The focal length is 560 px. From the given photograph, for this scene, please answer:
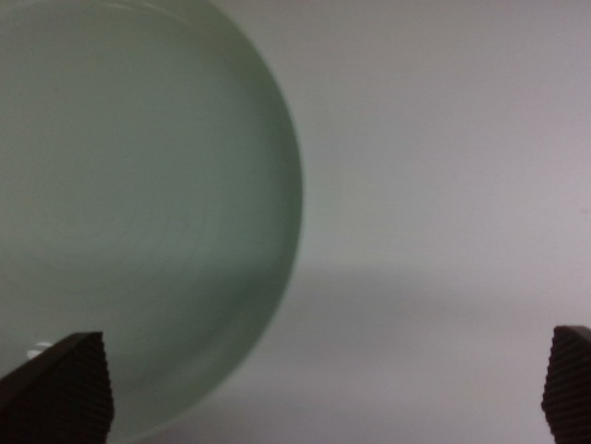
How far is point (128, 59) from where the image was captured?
0.235m

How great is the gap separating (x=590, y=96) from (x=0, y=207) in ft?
0.798

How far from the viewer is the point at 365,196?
0.221m

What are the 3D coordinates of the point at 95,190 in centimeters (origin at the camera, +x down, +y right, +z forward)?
(-1.3, -8.4, 23.4)

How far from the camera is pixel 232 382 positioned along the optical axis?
0.222 meters

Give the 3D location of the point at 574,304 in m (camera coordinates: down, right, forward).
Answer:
(0.031, 0.107, 0.214)

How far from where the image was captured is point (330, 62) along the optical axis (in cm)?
22.5

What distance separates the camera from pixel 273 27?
226 mm

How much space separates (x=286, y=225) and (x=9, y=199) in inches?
4.62

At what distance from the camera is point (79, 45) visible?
0.778 ft

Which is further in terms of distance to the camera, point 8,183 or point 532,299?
point 8,183

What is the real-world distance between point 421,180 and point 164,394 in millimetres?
132

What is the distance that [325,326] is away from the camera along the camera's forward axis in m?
0.220

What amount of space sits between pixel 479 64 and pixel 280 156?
87mm

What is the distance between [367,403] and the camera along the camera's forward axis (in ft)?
0.713

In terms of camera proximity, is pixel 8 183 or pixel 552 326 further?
pixel 8 183

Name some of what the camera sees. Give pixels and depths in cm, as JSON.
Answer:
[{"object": "green bowl", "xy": [75, 211], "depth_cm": 23.4}]

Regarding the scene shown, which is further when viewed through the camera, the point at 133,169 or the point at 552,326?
the point at 133,169
